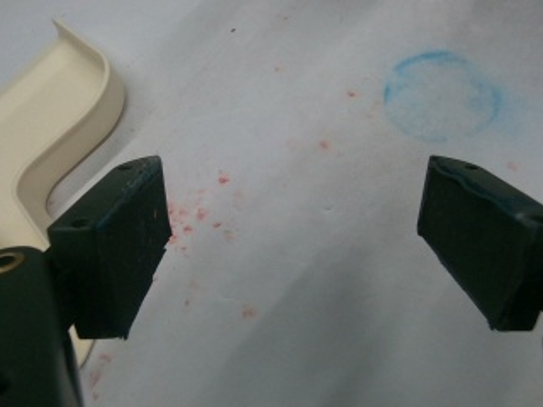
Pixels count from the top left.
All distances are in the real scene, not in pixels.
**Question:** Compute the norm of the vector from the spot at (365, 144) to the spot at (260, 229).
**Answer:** 56 millimeters

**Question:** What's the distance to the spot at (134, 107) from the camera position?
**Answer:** 196 millimeters

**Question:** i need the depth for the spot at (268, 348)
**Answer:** 126 millimeters

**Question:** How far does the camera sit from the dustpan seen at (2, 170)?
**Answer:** 197 millimeters

